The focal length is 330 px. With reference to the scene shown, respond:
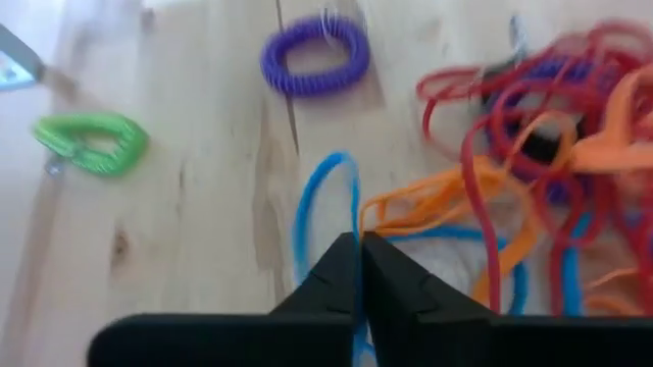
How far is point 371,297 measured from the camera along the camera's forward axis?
8.8cm

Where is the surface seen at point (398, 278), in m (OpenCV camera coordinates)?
(0.015, 0.020, 0.073)

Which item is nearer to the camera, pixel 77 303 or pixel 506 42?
pixel 77 303

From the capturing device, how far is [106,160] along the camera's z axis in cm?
15.6

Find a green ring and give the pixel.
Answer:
[90,141]

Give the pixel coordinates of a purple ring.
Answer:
(313, 55)

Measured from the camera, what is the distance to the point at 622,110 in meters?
0.102

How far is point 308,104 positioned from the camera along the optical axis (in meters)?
0.160

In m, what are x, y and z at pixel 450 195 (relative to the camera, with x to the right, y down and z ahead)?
(0.046, 0.003, 0.126)

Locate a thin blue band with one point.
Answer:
(327, 205)

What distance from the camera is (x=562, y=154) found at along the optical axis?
0.107 metres

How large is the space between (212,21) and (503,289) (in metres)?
0.203

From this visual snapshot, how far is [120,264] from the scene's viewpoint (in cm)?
13.9

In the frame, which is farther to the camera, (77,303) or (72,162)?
(72,162)

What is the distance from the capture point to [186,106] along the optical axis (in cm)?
17.0

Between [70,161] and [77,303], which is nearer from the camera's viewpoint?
[77,303]

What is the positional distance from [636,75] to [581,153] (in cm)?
3.4

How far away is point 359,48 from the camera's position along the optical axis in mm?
162

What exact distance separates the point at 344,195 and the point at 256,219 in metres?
0.038

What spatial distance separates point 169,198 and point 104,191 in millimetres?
35
